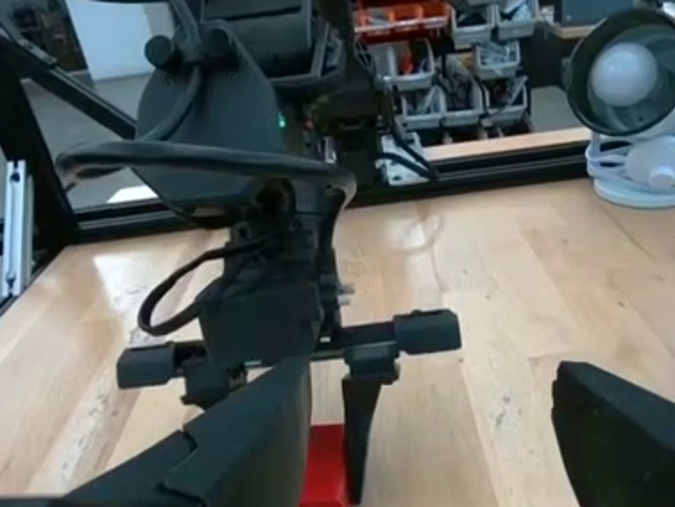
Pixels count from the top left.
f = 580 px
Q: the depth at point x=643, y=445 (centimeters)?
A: 7.2 cm
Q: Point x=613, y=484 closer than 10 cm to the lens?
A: yes
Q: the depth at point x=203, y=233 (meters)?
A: 0.680 m
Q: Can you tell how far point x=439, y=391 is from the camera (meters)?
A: 0.382 m
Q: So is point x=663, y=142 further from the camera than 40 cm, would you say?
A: yes
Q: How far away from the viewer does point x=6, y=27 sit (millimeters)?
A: 604 mm
